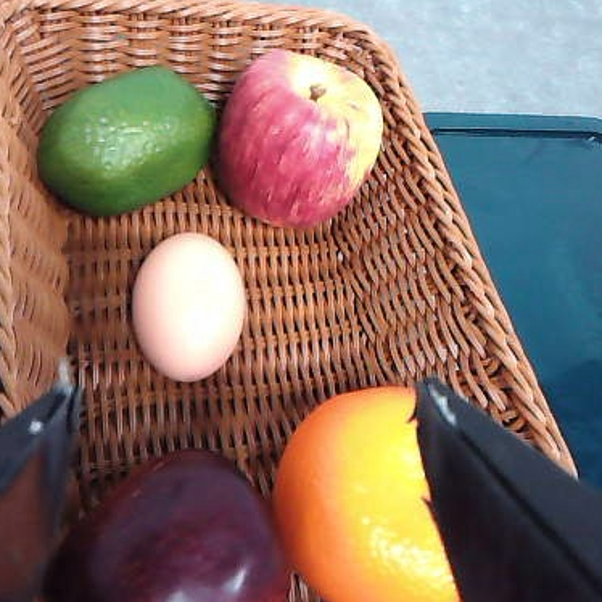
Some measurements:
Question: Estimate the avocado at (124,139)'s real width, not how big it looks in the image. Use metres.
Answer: 0.053 m

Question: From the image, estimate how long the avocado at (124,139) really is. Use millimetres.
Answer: 78 mm

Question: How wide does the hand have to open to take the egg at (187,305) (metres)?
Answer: 0.044 m

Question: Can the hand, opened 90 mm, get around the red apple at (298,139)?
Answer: Yes

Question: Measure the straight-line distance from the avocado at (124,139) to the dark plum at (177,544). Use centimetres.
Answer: 15.1 cm

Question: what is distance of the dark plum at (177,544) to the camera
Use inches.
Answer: 8.0 in

